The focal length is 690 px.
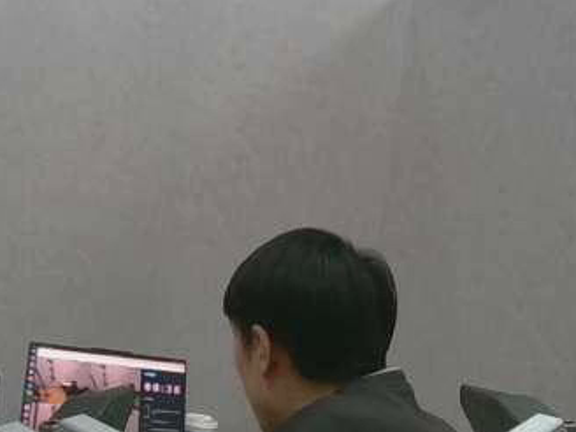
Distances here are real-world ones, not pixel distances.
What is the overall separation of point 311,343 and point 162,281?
0.992m

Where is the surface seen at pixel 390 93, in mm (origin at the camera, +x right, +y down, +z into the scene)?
(299, -358, 2039)

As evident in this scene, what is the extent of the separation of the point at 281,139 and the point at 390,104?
37.8cm

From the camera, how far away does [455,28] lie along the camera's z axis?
6.151 feet

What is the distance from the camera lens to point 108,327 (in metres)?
1.625

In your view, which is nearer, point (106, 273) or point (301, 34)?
point (106, 273)

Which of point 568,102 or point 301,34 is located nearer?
point 568,102

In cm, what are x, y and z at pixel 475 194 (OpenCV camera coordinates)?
(44.8, -5.3, 166.8)

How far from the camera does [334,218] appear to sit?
6.265 feet

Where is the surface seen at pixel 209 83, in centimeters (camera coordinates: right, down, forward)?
(-20.3, -34.3, 178.7)

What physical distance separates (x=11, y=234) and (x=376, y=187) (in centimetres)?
100.0

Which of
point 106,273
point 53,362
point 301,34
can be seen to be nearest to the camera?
point 53,362

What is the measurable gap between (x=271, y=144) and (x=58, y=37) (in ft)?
1.955

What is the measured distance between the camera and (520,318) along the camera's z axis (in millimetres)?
1461

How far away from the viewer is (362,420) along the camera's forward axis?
67.7cm

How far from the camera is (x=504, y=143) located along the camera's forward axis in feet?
5.306

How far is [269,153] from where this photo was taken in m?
1.850

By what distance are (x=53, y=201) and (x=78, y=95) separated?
260 millimetres

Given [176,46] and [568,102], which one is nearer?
[568,102]

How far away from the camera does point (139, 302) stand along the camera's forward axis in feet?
5.461

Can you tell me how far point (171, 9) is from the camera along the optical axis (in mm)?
1754

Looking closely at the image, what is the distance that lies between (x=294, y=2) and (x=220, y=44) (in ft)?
0.861

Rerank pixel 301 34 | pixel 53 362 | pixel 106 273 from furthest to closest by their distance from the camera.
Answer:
1. pixel 301 34
2. pixel 106 273
3. pixel 53 362
